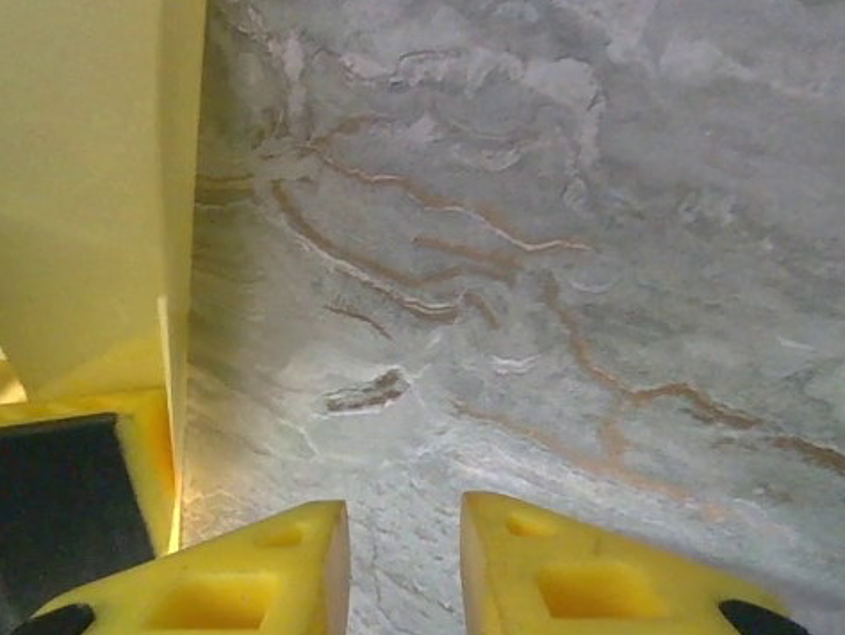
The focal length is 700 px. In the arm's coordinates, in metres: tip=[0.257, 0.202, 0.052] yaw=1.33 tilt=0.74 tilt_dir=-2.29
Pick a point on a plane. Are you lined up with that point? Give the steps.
Plane: pixel (59, 159)
Going straight down, the gripper lands at: (540, 444)
Offset right in the picture ≈ -0.124 m
Offset up in the picture ≈ 0.054 m
Picture right, in the arm's axes = (cos(yaw), sin(yaw)) = (cos(1.33), sin(1.33)) = (0.238, 0.971)
Picture up, in the arm's axes = (-sin(yaw), cos(yaw)) = (-0.971, 0.238)
Move = offset right · picture right + offset up · picture up = -0.124 · (0.238, 0.971) + 0.054 · (-0.971, 0.238) = (-0.082, -0.108) m
Goal = tip + move = (0.257, 0.202) + (-0.082, -0.108) = (0.175, 0.094) m
Distance to move = √((-0.082)² + (-0.108)²) = 0.136 m
Lined up (within 0.02 m)? 0.136 ≥ 0.02, so no
